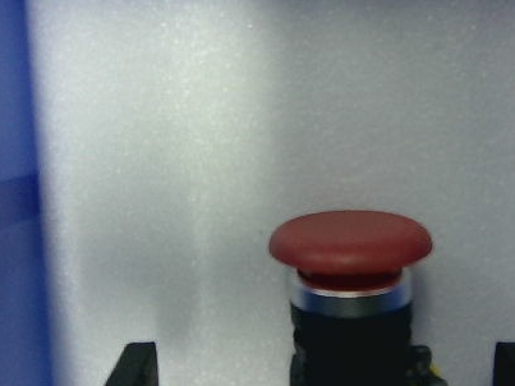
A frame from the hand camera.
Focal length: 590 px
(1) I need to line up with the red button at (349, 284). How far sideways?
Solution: right: 0.2 cm
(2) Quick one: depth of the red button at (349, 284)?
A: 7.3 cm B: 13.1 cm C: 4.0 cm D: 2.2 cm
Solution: B
